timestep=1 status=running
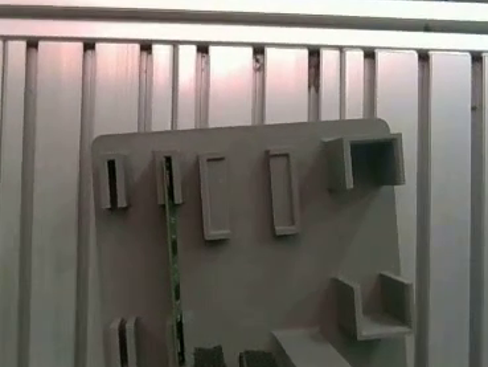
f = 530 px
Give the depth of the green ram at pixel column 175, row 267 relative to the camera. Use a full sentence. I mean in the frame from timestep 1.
Seen from the camera, the green ram at pixel column 175, row 267 lies at a depth of 347mm.
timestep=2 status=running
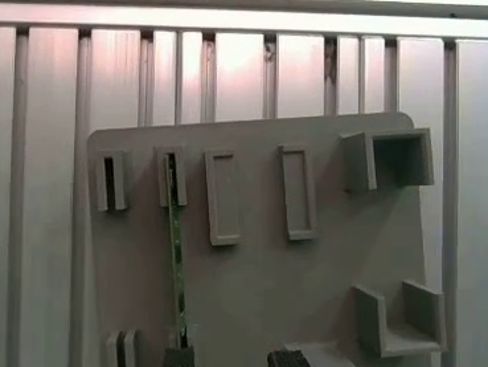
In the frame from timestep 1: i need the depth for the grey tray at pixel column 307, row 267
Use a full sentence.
As far as I can tell, the grey tray at pixel column 307, row 267 is 367mm from the camera.
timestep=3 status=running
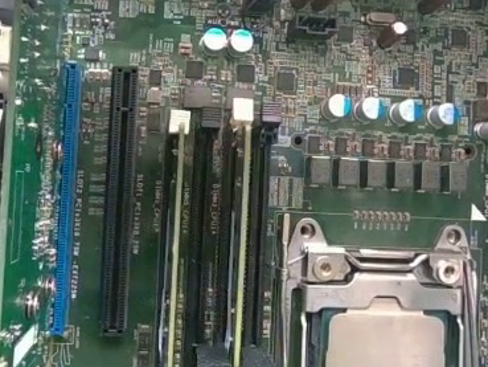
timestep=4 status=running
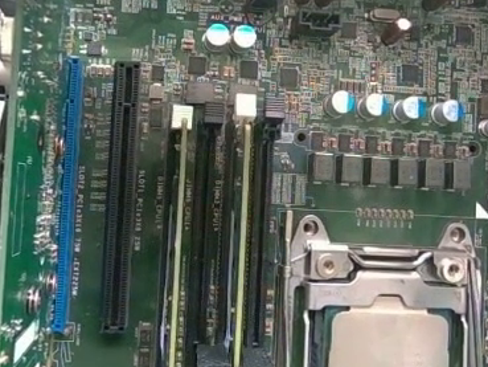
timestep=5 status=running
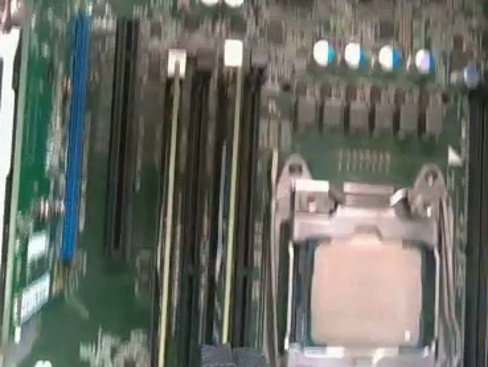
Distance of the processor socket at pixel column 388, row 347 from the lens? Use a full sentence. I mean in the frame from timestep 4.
The distance from the camera to the processor socket at pixel column 388, row 347 comes out to 189mm.
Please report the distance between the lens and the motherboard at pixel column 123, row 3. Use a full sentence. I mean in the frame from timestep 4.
The range from the camera to the motherboard at pixel column 123, row 3 is 182mm.
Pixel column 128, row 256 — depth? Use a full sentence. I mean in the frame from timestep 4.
Measured from the camera, pixel column 128, row 256 is 177mm away.
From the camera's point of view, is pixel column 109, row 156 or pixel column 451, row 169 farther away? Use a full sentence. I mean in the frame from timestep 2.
When pixel column 451, row 169 and pixel column 109, row 156 are compared by camera distance, the farther is pixel column 451, row 169.
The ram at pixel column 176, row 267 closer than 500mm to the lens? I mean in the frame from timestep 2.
Yes
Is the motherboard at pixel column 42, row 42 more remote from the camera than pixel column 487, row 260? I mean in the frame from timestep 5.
No
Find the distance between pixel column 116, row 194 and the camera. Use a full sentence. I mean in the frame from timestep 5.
The distance from the camera to pixel column 116, row 194 is 195mm.
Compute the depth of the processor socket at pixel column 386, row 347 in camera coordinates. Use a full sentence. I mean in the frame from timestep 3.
The processor socket at pixel column 386, row 347 appears at a camera distance of 191mm.
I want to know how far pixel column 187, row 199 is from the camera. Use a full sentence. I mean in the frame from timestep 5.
The camera is separated from pixel column 187, row 199 by 201mm.
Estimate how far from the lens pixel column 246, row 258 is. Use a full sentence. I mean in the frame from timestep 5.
Seen from the camera, pixel column 246, row 258 lies at a depth of 204mm.
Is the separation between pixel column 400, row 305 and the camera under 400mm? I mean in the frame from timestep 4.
Yes
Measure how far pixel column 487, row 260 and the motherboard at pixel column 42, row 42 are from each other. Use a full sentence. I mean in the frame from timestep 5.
The segment joining pixel column 487, row 260 and the motherboard at pixel column 42, row 42 has a length of 188mm.
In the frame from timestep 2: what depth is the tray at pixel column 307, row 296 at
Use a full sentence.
Seen from the camera, the tray at pixel column 307, row 296 lies at a depth of 334mm.
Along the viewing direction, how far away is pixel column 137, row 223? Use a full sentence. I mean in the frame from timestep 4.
The distance from the camera to pixel column 137, row 223 is 181mm.
